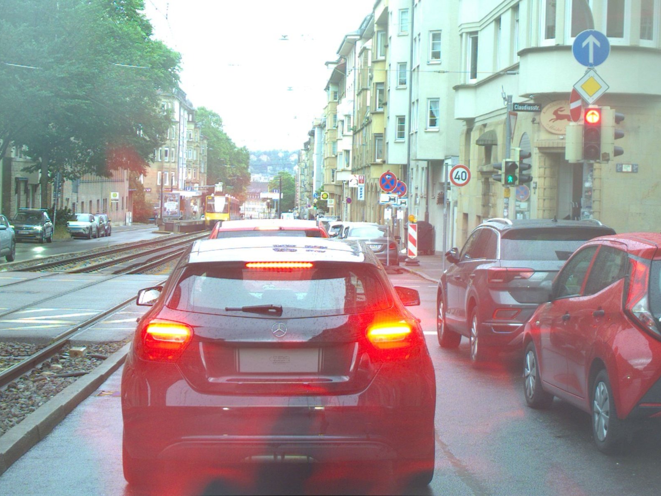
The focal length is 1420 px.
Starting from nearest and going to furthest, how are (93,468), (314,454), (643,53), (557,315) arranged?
(314,454), (93,468), (557,315), (643,53)

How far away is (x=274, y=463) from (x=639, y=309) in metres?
2.91

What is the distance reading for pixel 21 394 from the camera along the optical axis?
12.3 metres

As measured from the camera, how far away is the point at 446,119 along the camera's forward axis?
2334 inches

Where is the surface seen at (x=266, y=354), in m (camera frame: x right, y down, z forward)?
(-0.34, 0.57, 7.58)

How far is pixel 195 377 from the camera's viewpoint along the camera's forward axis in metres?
7.58

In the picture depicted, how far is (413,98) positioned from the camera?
72.5m

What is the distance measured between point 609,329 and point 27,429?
4103 mm

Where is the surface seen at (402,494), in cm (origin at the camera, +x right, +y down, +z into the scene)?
(39, 134, 774)

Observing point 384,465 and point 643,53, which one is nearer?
point 384,465

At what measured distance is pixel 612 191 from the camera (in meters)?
34.3

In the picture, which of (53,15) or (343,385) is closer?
(343,385)

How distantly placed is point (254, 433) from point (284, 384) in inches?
11.9

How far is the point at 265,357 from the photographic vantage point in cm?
754

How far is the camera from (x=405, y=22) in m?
72.8

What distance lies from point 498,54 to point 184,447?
40186 mm

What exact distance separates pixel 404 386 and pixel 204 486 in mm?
1319

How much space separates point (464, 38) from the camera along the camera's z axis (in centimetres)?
5663

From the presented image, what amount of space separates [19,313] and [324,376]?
1422 cm

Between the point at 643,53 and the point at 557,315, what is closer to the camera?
the point at 557,315

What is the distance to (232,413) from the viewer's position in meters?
7.36

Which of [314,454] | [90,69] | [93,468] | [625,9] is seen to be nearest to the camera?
[314,454]

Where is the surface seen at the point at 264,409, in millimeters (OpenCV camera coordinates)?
(-353, 850, 7500)
